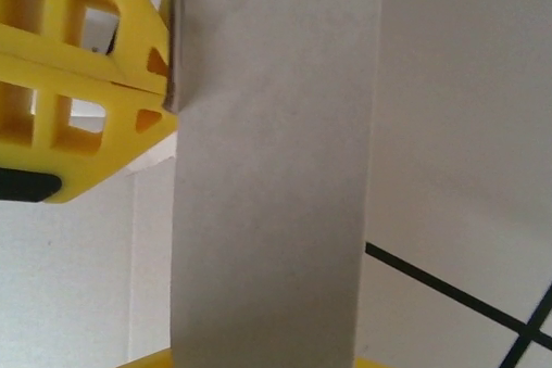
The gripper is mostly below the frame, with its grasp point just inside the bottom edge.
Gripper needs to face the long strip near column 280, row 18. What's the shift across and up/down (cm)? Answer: 0.4cm to the right / 7.0cm up
